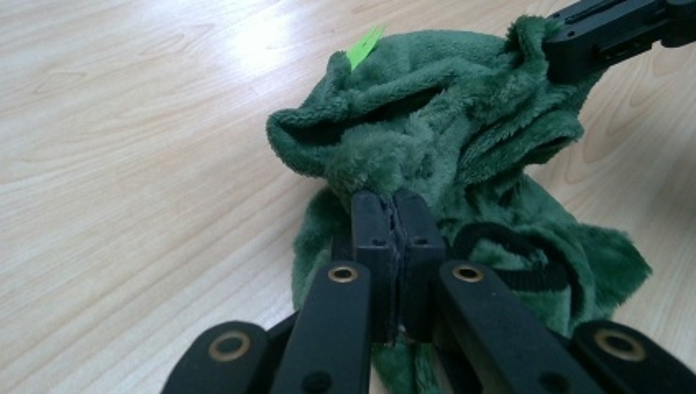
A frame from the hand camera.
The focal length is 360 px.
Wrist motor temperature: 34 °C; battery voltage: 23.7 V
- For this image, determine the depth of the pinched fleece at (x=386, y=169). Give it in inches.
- 4in
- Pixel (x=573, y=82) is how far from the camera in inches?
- 6in
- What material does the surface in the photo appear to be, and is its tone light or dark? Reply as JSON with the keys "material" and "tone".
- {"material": "wood", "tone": "light"}
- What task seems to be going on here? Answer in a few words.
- Handling or folding a green cloth
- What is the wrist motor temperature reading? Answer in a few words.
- 34 °C
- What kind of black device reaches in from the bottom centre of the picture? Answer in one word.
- Gripper
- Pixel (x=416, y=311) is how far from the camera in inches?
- 3in
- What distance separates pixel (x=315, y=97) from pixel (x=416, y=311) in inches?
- 4in
